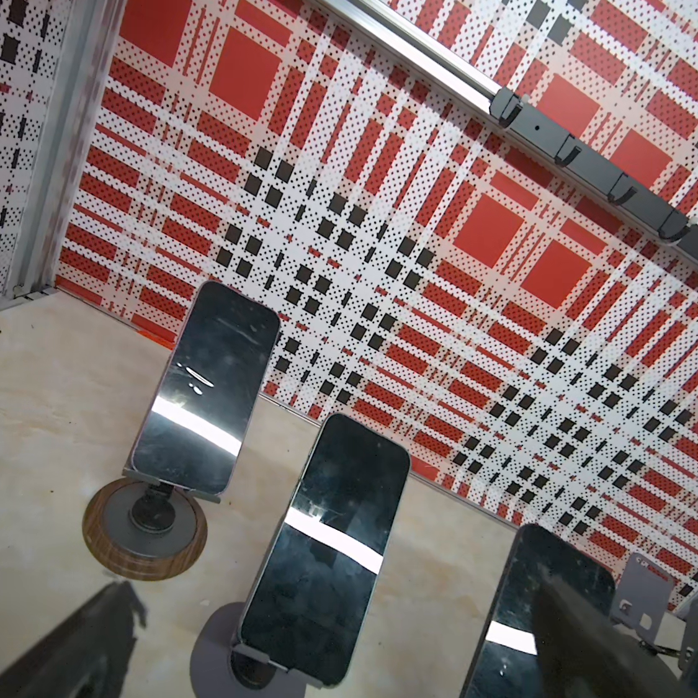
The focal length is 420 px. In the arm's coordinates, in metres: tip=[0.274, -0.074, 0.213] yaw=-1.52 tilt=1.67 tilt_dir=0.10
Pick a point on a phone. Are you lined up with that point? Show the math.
Phone: at (314, 585)
Going straight down, the gripper lands: below the image
Gap right in the image ≈ 0.055 m
Gap up in the image ≈ 0.127 m
Image right, in the arm's axes = (cos(yaw), sin(yaw)) = (cos(-1.52), sin(-1.52)) = (0.051, -0.999)
Image up, in the arm's axes = (-sin(yaw), cos(yaw)) = (0.999, 0.051)
Move = gap right * image right + gap up * image up = 0.055 * (0.051, -0.999) + 0.127 * (0.999, 0.051) = (0.130, -0.048) m
Target = tip + move = (0.274, -0.074) + (0.130, -0.048) = (0.404, -0.122) m
Distance to move = sqrt(0.130^2 + (-0.048)^2) = 0.139 m
Lined up (within 0.02 m)? 0.139 >= 0.02, so no
